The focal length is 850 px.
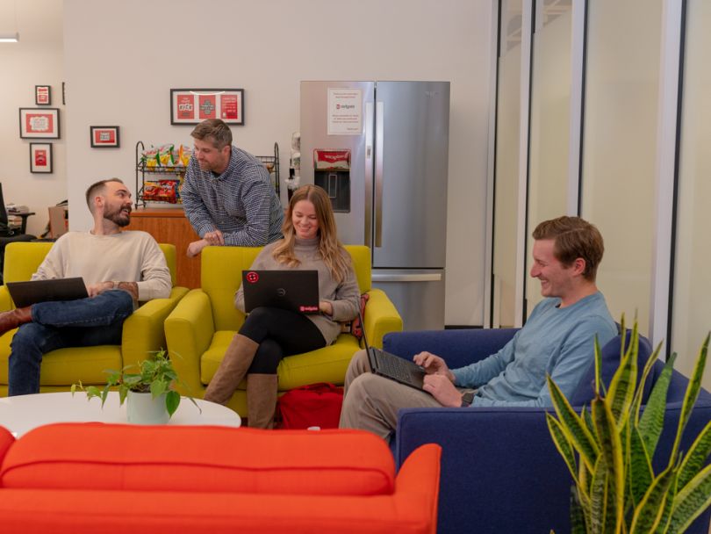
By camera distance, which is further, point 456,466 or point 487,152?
point 487,152

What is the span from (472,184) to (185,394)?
326cm

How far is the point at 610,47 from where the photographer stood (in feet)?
11.3

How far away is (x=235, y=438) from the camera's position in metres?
1.24

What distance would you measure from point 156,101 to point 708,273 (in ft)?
15.4

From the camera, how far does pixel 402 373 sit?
2.77 meters

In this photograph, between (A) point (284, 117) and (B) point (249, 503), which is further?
(A) point (284, 117)

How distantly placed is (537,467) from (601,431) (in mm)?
635

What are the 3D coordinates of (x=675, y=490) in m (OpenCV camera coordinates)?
(0.58, 0.40, 1.53)

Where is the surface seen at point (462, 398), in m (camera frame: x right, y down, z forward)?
(0.34, 0.42, 2.74)

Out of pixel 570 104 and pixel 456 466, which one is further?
pixel 570 104

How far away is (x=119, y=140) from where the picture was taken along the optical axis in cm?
636

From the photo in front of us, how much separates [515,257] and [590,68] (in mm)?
1764

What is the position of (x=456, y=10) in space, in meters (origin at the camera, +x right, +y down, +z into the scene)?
(0.73, -1.86, 6.17)

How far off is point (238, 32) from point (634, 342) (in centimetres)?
517

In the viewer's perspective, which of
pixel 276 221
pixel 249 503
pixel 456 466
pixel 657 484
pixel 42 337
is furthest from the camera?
pixel 276 221

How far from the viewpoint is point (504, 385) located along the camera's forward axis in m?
2.68

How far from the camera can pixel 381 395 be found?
2637mm

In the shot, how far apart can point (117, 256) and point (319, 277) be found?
1.01 m

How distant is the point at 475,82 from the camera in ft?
20.4

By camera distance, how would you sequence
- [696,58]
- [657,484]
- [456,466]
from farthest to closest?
[696,58] > [456,466] > [657,484]

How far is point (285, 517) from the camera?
1124 millimetres

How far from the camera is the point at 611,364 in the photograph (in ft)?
7.30
